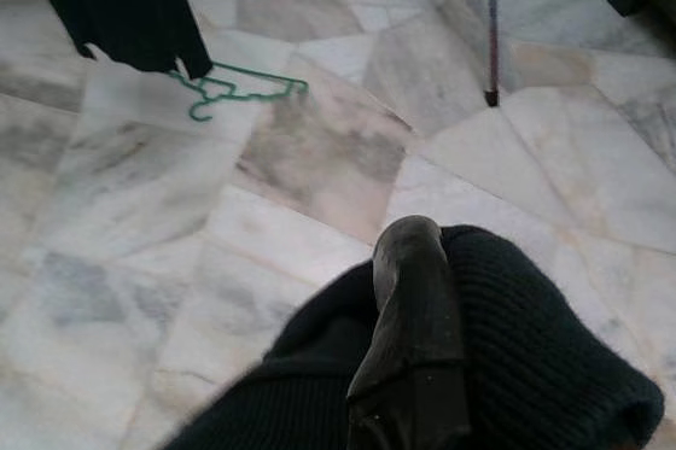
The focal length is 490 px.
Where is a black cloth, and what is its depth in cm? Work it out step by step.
Pixel: (167, 36)
Endpoints: (73, 39), (200, 39)
Size in the image = 200 - 73 = 127 px
Real size ~ 20.2 cm
Depth = focal length * real size / size in the image = 490 * 20.2 / 127 = 77.9 cm
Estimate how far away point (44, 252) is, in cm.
80.7
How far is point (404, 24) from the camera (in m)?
1.067
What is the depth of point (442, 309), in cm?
6.5
